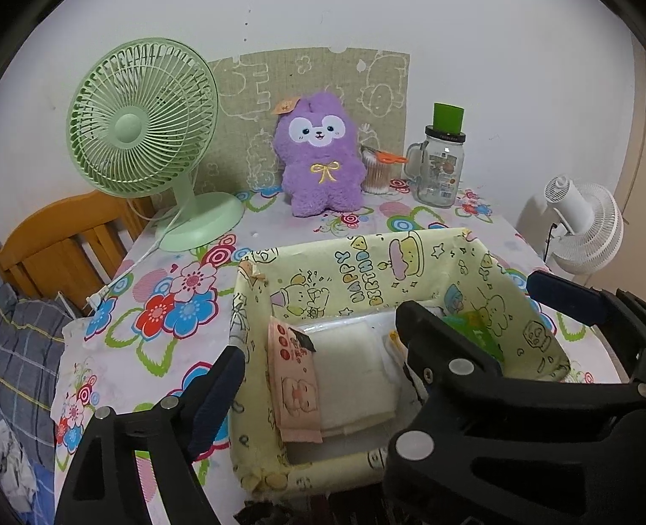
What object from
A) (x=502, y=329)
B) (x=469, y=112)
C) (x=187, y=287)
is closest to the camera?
(x=502, y=329)

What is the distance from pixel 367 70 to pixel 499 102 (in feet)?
1.08

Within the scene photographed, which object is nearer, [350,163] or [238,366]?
[238,366]

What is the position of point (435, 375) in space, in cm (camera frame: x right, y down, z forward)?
(3.2, 3.2, 6.3)

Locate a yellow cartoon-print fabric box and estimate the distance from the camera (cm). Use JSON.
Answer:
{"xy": [362, 276], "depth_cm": 21.2}

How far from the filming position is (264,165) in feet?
1.61

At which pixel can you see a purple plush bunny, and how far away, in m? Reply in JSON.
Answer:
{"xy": [320, 158], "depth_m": 0.378}

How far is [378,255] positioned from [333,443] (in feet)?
0.49

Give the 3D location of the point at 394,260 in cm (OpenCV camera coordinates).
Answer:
(5.8, -0.2, 20.8)

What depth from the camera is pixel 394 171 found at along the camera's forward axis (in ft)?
1.51

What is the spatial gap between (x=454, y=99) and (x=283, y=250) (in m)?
0.52

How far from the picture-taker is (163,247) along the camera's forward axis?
373 mm

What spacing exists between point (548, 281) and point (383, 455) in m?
0.13

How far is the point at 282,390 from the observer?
14.8 cm

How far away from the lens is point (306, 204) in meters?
0.40

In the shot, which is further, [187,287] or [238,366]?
[187,287]

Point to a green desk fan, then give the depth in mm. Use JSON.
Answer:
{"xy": [147, 132], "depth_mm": 219}

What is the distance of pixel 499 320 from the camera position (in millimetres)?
161

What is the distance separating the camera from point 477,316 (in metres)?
0.18

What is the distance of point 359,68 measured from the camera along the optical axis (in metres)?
0.38

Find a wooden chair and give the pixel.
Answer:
(62,246)
